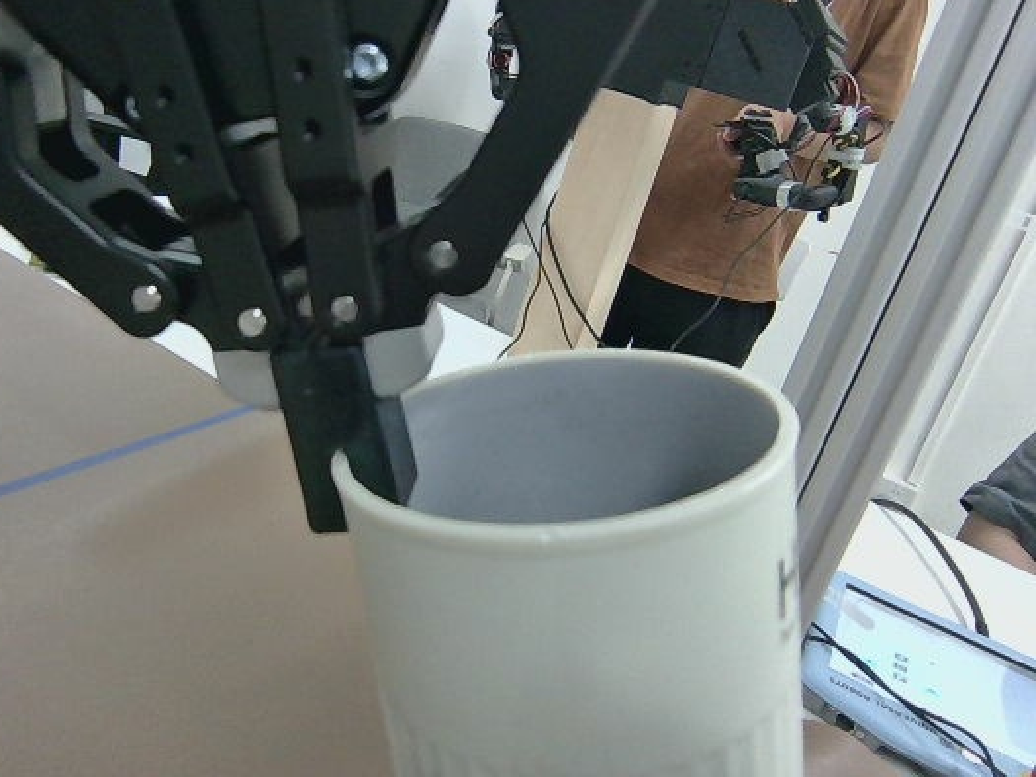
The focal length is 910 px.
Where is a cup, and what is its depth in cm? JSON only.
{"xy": [580, 582], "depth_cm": 11.9}
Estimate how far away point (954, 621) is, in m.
0.906
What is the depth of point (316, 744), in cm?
43.7
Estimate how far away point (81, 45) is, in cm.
14.6
